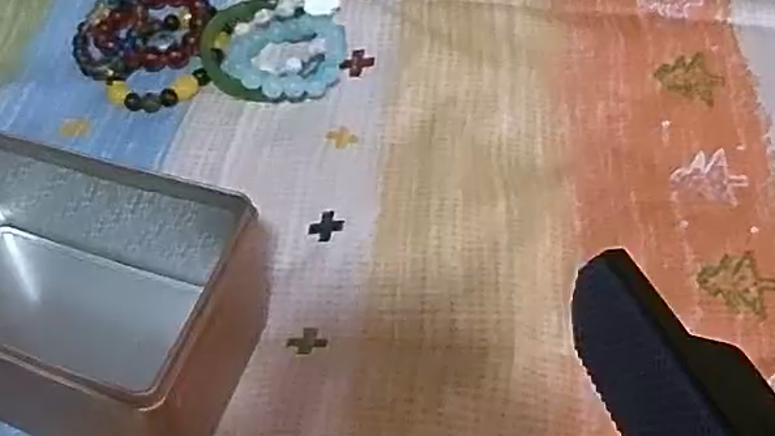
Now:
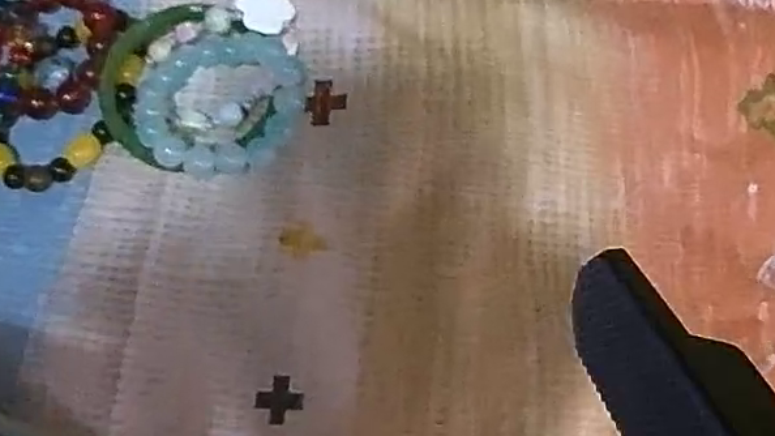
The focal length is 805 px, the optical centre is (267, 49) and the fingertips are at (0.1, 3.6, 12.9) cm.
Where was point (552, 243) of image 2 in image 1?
[516, 149]
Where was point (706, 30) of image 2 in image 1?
[631, 29]
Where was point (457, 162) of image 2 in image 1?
[448, 98]
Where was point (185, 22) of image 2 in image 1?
[262, 9]
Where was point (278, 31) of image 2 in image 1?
[329, 13]
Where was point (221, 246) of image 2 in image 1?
[284, 141]
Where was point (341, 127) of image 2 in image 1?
[369, 76]
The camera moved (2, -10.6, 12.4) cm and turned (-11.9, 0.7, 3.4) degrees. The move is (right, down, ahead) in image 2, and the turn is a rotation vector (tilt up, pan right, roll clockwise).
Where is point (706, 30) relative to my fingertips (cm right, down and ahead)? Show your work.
Match in image 1: (631, 29)
Lens distortion: large, but it mostly cancels out here
With the camera's turn undone = (631, 29) rotated by (11.9, -0.7, -3.4) degrees = (623, -163)
Parallax in y = -163 − 30 = -193 px
Pixels from centre = -163 − 49 = -212 px
Depth = (focal length × move down − pixels from centre × move ahead) / parallax = (805 × (-10.6) − (-212) × 12.4) / (-193) = (-8533 − (-2628.8)) / (-193) = -5904.2 / (-193) = 30.6 cm
Right of the camera ≈ 18.7 cm
Down from the camera ≈ -0.8 cm
From the fingertips = (right, down, depth) − fingertips = (18.7, -0.8, 30.6) − (0.1, 3.6, 12.9) = (18.6, -4.4, 17.7) cm
Would closing now pinch that exact spot? no
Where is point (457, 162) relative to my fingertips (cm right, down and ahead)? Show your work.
Match in image 1: (448, 98)
Lens distortion: small
With the camera's turn undone = (448, 98) rotated by (11.9, -0.7, -3.4) degrees = (437, -81)
Parallax in y = -81 − 162 = -243 px
Pixels from centre = -81 − 49 = -130 px
Depth = (focal length × move down − pixels from centre × move ahead) / parallax = (805 × (-10.6) − (-130) × 12.4) / (-243) = (-8533 − (-1612)) / (-243) = -6921 / (-243) = 28.5 cm
Right of the camera ≈ 6.9 cm
Down from the camera ≈ 4.1 cm
From the fingertips = (right, down, depth) − fingertips = (6.9, 4.1, 28.5) − (0.1, 3.6, 12.9) = (6.8, 0.5, 15.6) cm
Would closing now pinch that exact spot? no
